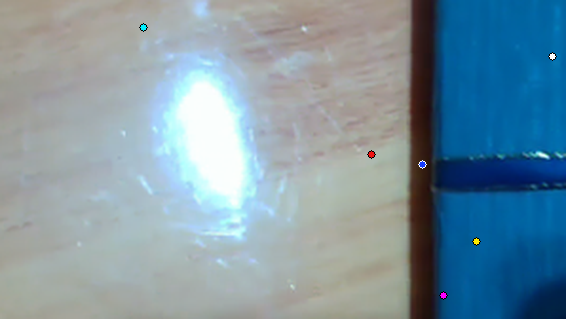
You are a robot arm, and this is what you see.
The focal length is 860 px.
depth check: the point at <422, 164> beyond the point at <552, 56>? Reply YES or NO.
YES.
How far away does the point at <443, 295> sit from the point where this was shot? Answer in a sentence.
As far as I can tell, the point at <443, 295> is 0.238 metres from the camera.
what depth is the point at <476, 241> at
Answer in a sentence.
Looking through the camera, the point at <476, 241> is about 0.236 metres away.
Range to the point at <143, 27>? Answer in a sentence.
The point at <143, 27> appears at a camera distance of 0.265 metres.
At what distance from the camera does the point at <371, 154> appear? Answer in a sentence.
In camera coordinates, the point at <371, 154> has a depth of 0.270 metres.
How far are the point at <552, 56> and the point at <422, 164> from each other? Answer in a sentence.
In the real scene, the point at <552, 56> and the point at <422, 164> are separated by 0.055 metres, point to point.
